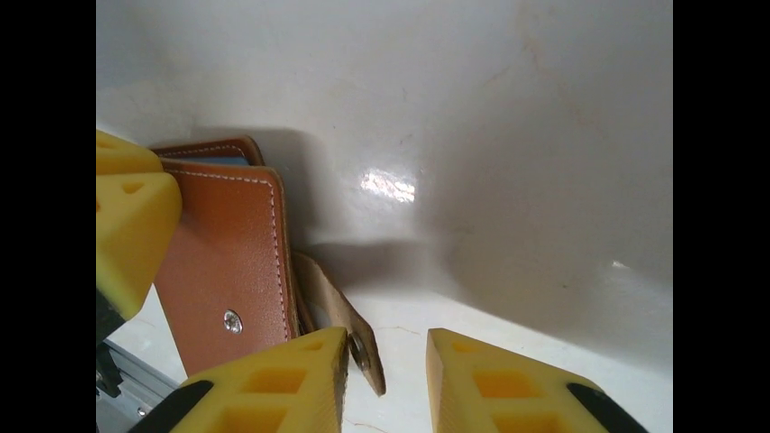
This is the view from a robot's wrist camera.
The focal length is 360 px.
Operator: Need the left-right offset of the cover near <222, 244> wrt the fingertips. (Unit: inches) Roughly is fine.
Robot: left: 2 inches
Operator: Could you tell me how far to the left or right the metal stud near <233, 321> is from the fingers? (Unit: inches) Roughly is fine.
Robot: left: 2 inches
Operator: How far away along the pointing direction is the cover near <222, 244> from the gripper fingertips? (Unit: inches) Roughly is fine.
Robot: 1 inch
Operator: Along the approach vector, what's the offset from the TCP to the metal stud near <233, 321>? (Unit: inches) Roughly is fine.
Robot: 1 inch
